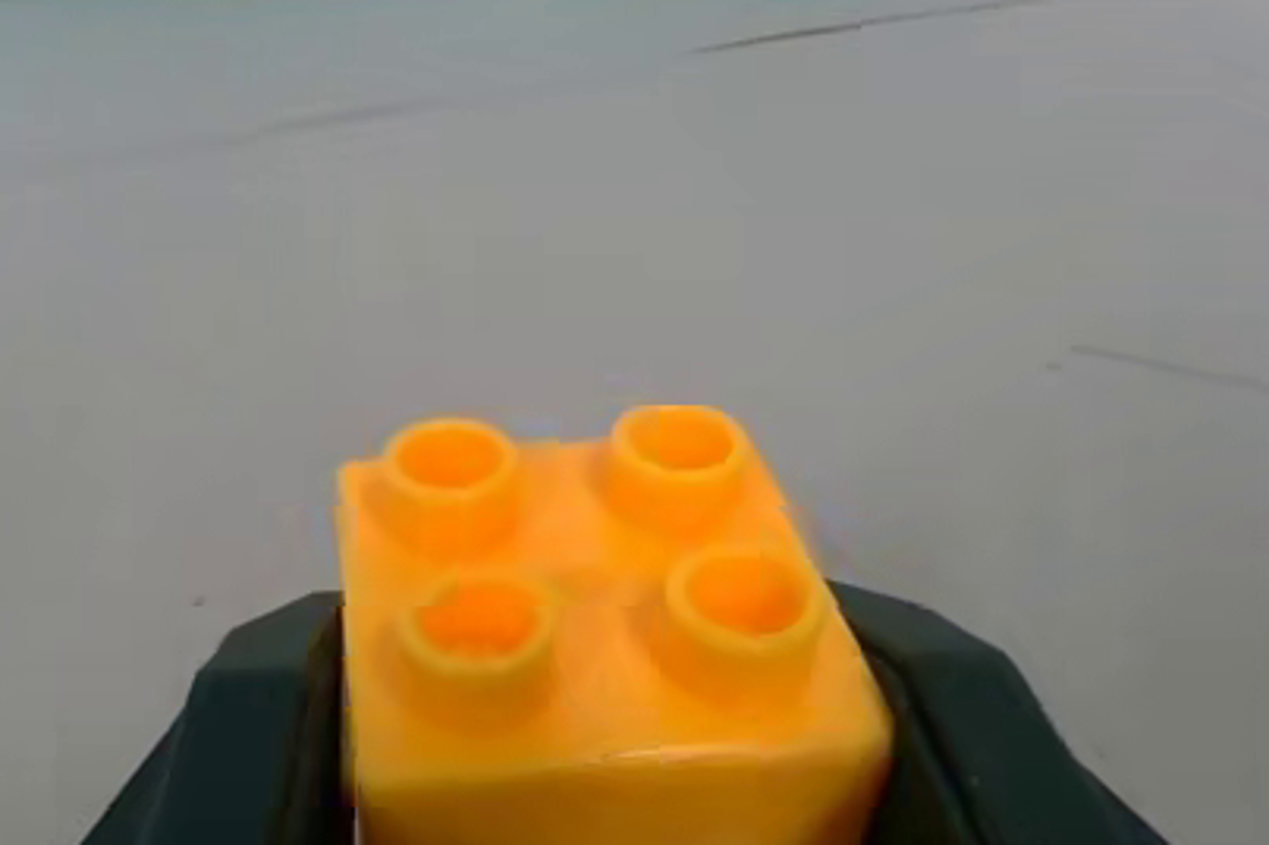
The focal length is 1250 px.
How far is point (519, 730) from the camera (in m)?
0.072
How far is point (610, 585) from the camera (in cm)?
8.1
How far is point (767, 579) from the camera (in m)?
0.077
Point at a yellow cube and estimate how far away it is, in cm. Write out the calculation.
Location: (623, 727)
Edges: (353, 771), (886, 734)
Size in the image = √((886 - 353)² + (771 - 734)²) = 534 px
Physical size ≈ 3.1 cm
Distance = focal length · physical size / size in the image = 1250 · 3.1 / 534 = 7.3 cm
